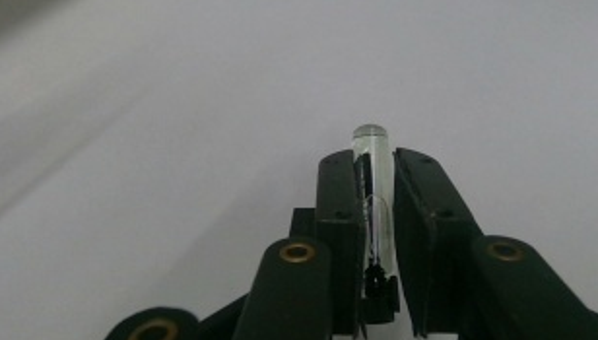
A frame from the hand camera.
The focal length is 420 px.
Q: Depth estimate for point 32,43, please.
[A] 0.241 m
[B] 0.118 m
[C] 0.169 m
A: [C]
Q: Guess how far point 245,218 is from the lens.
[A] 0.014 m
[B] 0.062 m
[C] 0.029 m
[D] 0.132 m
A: [D]
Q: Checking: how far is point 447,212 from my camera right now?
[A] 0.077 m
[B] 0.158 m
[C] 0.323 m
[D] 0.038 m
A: [A]
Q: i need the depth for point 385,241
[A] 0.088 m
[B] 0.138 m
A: [A]
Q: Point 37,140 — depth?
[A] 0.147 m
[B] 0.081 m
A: [A]
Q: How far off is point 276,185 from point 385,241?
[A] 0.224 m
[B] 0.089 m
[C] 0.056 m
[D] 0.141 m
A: [C]
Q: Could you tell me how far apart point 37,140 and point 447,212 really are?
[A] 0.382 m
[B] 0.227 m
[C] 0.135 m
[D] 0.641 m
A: [C]
